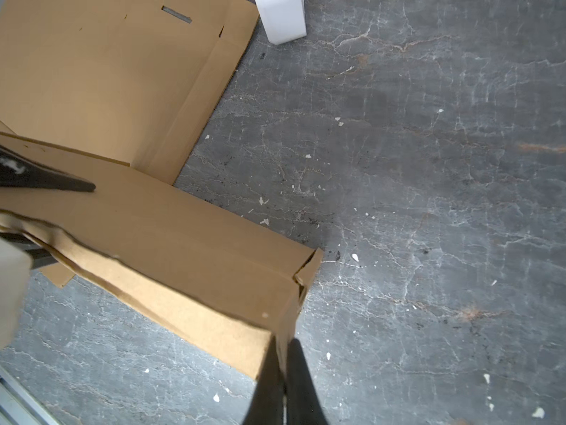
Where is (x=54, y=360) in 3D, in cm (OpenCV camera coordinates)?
(-32.0, 19.4, 33.6)

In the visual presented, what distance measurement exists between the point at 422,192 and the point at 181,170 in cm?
29.5

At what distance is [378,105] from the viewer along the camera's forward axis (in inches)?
10.77

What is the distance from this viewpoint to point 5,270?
0.071m

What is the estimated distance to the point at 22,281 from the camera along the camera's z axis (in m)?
0.077

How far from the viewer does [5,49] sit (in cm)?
41.6

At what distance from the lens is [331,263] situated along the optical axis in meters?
0.269

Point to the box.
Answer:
(168, 235)

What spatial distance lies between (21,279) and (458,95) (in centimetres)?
35.7

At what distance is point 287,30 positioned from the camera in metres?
0.275

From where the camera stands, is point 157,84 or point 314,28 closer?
point 314,28

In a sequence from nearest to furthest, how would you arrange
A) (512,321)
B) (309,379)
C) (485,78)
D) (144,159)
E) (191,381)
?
(309,379)
(512,321)
(485,78)
(191,381)
(144,159)

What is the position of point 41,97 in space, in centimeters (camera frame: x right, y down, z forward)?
(-38.6, -17.3, 38.7)

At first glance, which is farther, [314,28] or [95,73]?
[95,73]

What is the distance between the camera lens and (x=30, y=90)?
1.293ft

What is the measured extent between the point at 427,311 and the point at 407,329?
2.7cm

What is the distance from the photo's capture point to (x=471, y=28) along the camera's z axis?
0.260 meters

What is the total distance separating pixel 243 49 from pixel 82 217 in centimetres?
27.8
